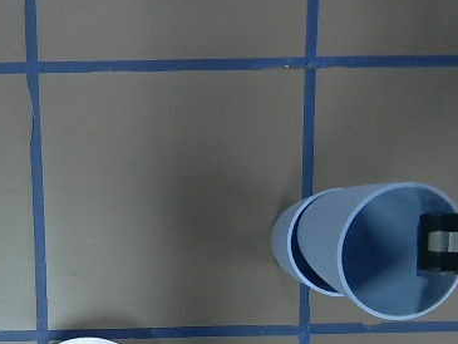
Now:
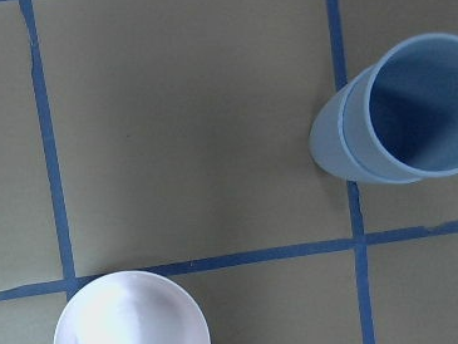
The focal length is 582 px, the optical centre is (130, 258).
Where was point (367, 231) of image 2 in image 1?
[312, 321]
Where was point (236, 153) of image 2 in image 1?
[205, 238]
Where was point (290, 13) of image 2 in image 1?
[269, 119]
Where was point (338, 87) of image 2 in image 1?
[304, 194]
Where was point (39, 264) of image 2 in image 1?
[16, 314]
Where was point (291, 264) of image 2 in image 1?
[242, 342]
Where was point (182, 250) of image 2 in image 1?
[146, 317]
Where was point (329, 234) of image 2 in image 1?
[278, 319]
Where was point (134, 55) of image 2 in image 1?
[125, 139]
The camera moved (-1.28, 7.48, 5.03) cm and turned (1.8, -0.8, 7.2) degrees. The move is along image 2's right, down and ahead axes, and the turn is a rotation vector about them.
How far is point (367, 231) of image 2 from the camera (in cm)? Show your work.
In image 1: (312, 321)
Lens distortion: small
Without the rotation = (312, 321) rotated by (-1.8, 0.8, -7.2) degrees = (329, 316)
Disparity in y = 316 − 231 = 85 px
Pixels from centre = 316 − 258 = 58 px
Depth = (focal length × move down − pixels from centre × move ahead) / disparity = (582 × 7.48 − 58 × 5.03) / 85 = (4353.36 − 291.74) / 85 = 4061.62 / 85 = 47.8 cm
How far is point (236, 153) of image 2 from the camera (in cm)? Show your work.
In image 1: (205, 238)
Lens distortion: small
Without the rotation = (205, 238) rotated by (-1.8, 0.8, -7.2) degrees = (211, 246)
Disparity in y = 246 − 153 = 93 px
Pixels from centre = 246 − 258 = -12 px
Depth = (focal length × move down − pixels from centre × move ahead) / disparity = (582 × 7.48 − (-12) × 5.03) / 93 = (4353.36 − (-60.36)) / 93 = 4413.72 / 93 = 47.5 cm
